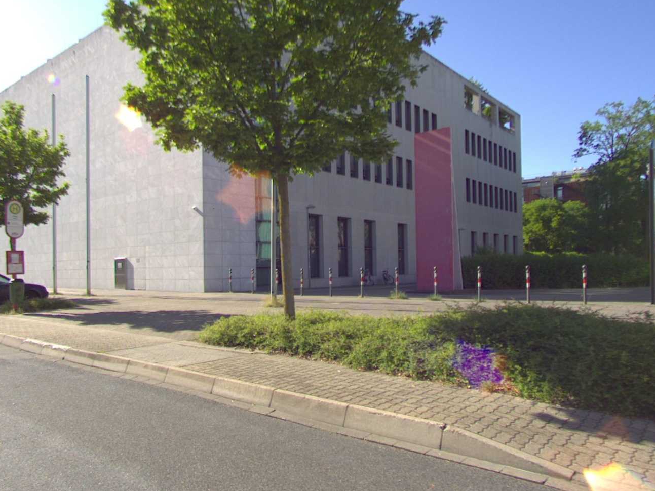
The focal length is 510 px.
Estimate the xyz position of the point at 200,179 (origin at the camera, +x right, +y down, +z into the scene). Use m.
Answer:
(-6.02, -3.03, 23.78)

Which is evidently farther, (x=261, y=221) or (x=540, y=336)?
(x=261, y=221)

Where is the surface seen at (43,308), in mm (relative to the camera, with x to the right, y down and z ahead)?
(-9543, 2051, 16381)

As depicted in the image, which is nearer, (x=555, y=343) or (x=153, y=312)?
(x=555, y=343)

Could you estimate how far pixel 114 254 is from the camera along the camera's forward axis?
28.5 metres

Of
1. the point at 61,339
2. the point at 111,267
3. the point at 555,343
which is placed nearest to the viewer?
the point at 555,343

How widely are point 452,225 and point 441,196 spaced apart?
1330mm

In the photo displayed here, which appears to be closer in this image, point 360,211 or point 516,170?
point 360,211

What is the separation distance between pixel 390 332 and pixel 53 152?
15.4 meters

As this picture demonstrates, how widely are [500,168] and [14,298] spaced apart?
167ft

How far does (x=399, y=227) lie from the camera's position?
39.6m

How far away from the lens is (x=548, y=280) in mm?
30693

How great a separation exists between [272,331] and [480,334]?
350cm

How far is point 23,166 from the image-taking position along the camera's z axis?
1543cm

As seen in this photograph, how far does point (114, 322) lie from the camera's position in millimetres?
12711

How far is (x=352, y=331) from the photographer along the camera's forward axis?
7.33 metres

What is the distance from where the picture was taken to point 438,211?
22665 mm

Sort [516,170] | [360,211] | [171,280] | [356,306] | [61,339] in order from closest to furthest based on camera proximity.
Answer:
[61,339] < [356,306] < [171,280] < [360,211] < [516,170]

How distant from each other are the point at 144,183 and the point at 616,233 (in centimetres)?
3839

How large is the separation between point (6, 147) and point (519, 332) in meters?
15.7

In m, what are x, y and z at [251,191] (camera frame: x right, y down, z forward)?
(-3.97, -2.76, 26.24)

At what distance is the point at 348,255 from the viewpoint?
1314 inches

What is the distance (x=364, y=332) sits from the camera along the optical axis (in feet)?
24.0
